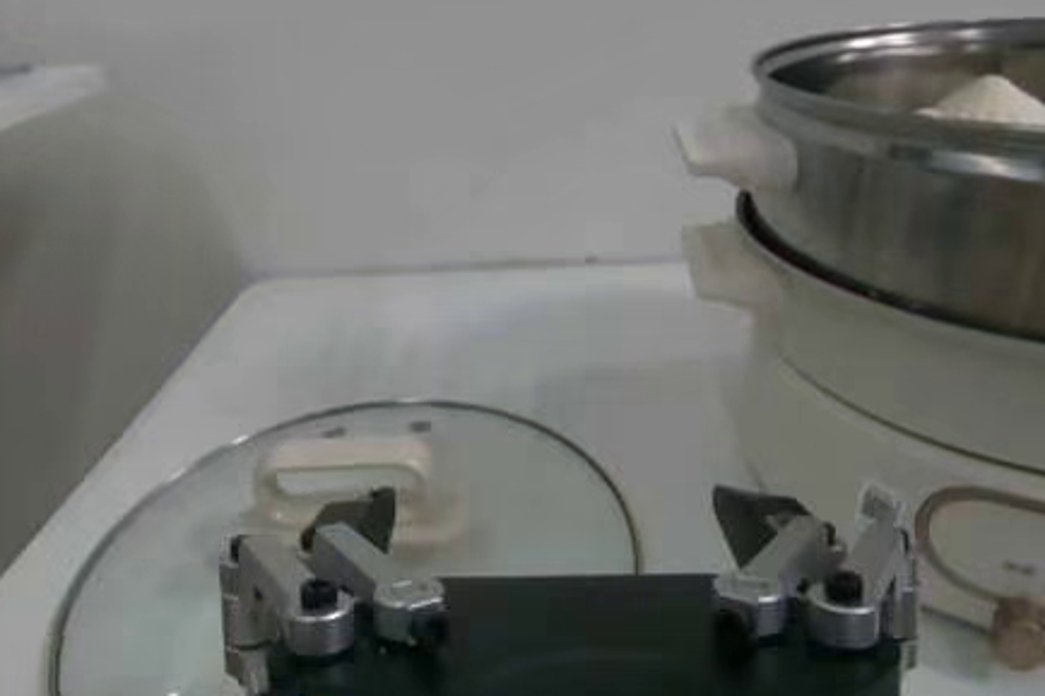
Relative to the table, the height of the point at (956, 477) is 8.5 centimeters.
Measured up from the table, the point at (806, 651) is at 18.1 centimeters.
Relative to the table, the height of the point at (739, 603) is 18.4 centimeters.
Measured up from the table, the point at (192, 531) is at 0.0 centimeters.
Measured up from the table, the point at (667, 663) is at 18.3 centimeters.
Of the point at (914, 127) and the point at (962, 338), the point at (914, 127) is higher.
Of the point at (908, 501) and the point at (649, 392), the point at (649, 392) is lower.
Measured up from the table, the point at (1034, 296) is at 16.8 centimeters.
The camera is 29.1 centimeters above the table.
